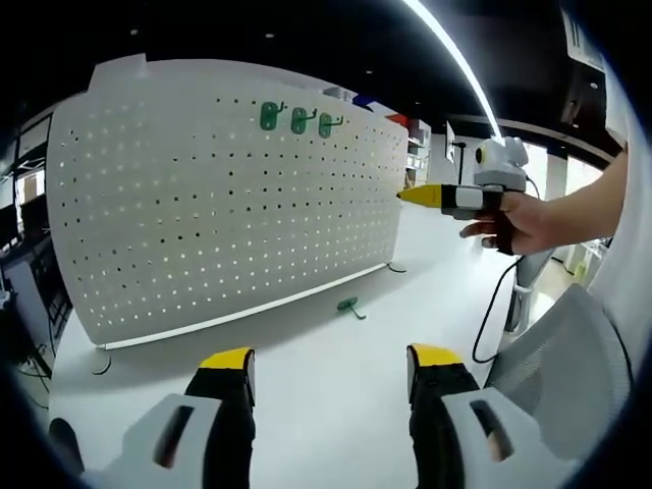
**Question:** How far is the loose green hook seen at (349, 304) from me, looking through this camera? [mm] Roughly is fine. Say it as you would aloud.
**Answer:** three hundred eighty-nine millimetres

**Question:** The white desk seen at (336, 406) vs the surface at (384, 209): is the first one farther from the camera?
**Answer:** no

**Question:** depth of the white pegboard seen at (205, 223)
[mm] Roughly is fine. Say it as you would aloud.
**Answer:** two hundred fifty-six millimetres

**Question:** Tell me whether the surface at (473, 215) is closer to the camera than the surface at (289, 418).
**Answer:** no

**Question:** What depth would a depth sensor at the camera report for the surface at (419, 171)? [mm] Roughly is fine. Say it as you would aloud.
**Answer:** four thousand one hundred thirty-eight millimetres

